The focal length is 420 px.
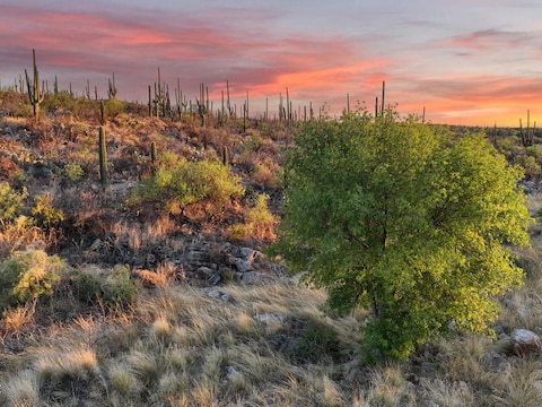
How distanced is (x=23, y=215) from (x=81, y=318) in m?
5.49

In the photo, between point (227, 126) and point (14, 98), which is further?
point (227, 126)

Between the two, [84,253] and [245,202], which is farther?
[245,202]

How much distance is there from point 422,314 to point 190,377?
3.01 meters

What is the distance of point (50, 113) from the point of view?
28694 millimetres

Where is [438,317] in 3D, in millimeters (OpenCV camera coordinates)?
(1999, 1351, 4913)

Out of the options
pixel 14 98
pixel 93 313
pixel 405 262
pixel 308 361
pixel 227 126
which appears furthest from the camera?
pixel 227 126

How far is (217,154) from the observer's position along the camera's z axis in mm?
25213

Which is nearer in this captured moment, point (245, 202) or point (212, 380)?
point (212, 380)

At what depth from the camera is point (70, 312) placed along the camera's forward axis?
7.45m

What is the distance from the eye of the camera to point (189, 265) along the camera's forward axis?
9950mm

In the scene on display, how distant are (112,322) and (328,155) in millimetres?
4604

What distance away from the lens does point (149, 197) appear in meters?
13.3

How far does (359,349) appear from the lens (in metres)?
5.92

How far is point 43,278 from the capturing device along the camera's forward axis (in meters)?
7.84

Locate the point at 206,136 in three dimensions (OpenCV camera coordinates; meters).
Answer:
(-4.50, -4.68, 29.12)

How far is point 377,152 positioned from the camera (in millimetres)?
5008

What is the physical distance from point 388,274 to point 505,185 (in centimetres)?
173

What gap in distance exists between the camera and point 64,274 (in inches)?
323

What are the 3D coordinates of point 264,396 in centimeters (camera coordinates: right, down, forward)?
(-7, 229, 496)

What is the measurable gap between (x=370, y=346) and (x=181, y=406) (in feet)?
7.80

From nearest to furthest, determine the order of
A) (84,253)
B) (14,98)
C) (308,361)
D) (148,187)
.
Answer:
(308,361) < (84,253) < (148,187) < (14,98)

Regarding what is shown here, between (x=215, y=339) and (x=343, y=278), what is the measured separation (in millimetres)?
2331
